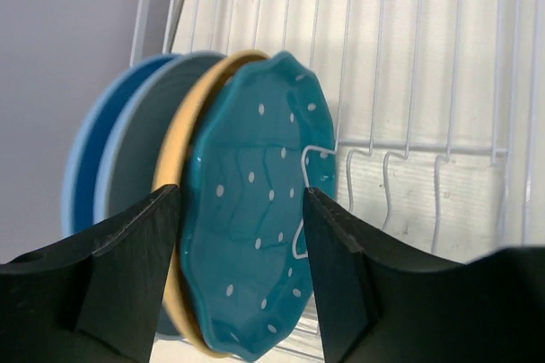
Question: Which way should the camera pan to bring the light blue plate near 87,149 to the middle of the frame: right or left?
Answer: left

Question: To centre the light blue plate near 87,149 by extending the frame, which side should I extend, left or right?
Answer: left

